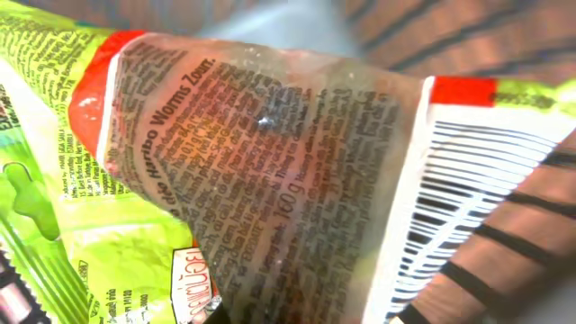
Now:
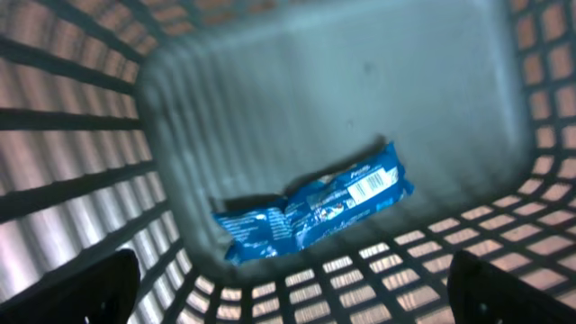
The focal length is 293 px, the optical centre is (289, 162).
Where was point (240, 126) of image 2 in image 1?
hidden
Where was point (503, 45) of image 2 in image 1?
[356, 43]
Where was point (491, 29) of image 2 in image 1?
[344, 31]
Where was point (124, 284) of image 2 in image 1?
on the gripper
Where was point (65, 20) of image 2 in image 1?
out of view
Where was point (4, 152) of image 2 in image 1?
out of view
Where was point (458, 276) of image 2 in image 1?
on the gripper
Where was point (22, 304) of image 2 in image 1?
on the gripper
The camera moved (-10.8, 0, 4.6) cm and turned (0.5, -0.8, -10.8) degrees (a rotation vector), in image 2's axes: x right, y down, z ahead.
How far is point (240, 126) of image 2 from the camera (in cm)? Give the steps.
Match in image 1: hidden, so can't triangulate
Estimated depth ≈ 27.2 cm
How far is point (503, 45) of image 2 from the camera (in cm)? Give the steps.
Match in image 1: (356, 43)
Lens distortion: small
Without the rotation = (356, 43) rotated by (-0.5, 0.8, 10.8) degrees = (381, 61)
Disparity in x = 381 - 503 = -122 px
Pixels from centre = 381 - 289 = 92 px
Depth = (focal length × move right - pixels from centre × move ahead) / disparity = (293 × (-10.8) - 92 × 4.6) / (-122) = (-3164.4 - 423.2) / (-122) = -3587.6 / (-122) = 29.4 cm
